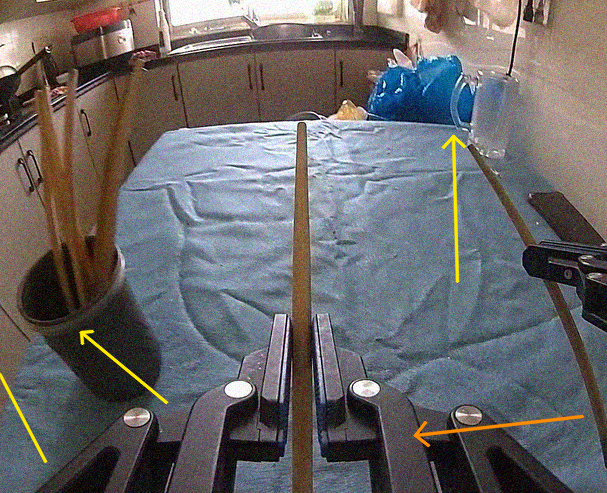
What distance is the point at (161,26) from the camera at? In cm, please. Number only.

141

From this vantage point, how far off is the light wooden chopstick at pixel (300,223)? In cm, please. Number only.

15

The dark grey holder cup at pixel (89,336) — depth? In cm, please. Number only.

16

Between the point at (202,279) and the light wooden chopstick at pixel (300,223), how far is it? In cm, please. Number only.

19

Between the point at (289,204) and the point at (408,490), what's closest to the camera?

point at (408,490)

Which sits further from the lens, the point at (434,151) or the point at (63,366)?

point at (434,151)

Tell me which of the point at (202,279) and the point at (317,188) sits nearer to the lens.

point at (202,279)

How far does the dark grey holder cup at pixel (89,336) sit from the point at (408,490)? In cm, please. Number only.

19

